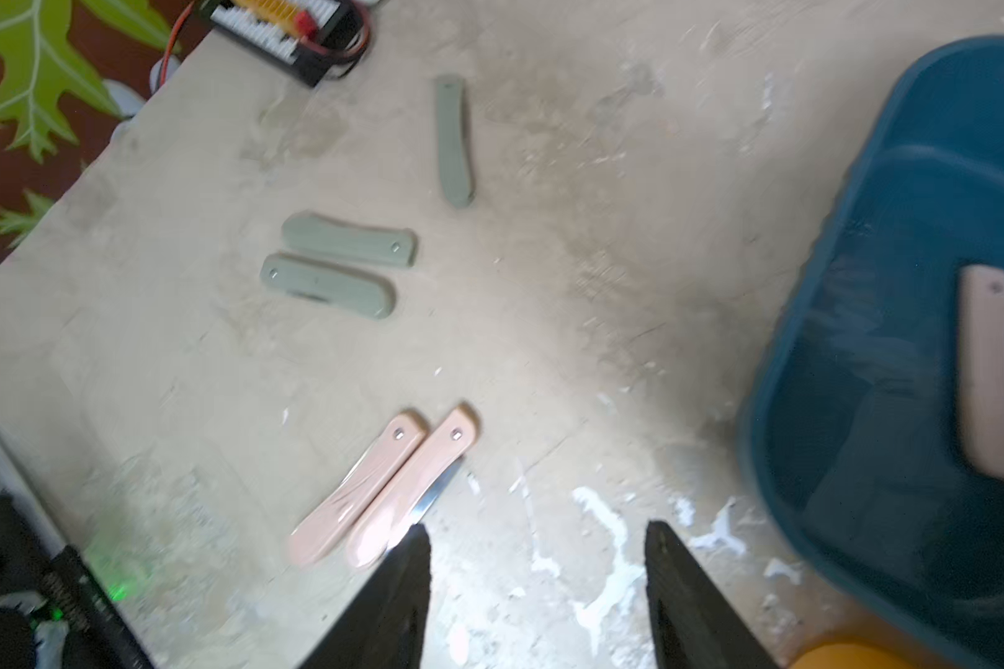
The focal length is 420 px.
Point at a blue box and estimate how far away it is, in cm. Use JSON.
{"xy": [875, 359], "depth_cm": 22.4}
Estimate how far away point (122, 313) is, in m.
0.307
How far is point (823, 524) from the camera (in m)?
0.209
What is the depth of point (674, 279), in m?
0.255
